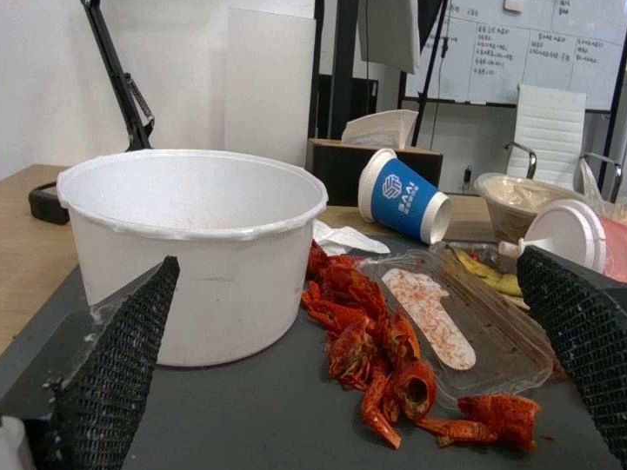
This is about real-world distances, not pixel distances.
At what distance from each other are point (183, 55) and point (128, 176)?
0.391 m

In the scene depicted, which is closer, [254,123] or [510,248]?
[510,248]

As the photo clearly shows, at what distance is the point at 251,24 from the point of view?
0.708 m

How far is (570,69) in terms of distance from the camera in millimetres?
2701

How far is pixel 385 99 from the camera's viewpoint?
2.831m

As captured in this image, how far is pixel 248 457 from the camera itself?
25.9 centimetres

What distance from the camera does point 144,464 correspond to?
249mm

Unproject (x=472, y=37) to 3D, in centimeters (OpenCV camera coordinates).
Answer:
(97.6, -90.9, 258.6)

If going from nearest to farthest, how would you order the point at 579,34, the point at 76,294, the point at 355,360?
1. the point at 355,360
2. the point at 76,294
3. the point at 579,34

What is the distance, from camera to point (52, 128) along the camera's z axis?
77.5 cm

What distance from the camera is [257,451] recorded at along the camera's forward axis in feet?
0.865

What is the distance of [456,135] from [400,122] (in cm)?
252.4

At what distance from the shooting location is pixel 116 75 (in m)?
0.630

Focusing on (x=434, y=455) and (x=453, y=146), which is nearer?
(x=434, y=455)

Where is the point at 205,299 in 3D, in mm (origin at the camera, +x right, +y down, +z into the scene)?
(-75, 34, 296)

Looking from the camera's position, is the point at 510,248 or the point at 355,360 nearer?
the point at 355,360

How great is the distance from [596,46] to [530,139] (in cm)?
62.9

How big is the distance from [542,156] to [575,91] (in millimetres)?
439

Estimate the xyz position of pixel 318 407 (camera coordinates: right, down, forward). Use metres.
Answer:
(0.004, 0.092, 0.301)

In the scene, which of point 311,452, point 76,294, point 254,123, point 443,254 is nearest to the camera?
point 311,452

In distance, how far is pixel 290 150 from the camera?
79.3cm

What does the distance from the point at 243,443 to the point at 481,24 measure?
2.741 metres

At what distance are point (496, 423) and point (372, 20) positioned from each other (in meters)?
1.586
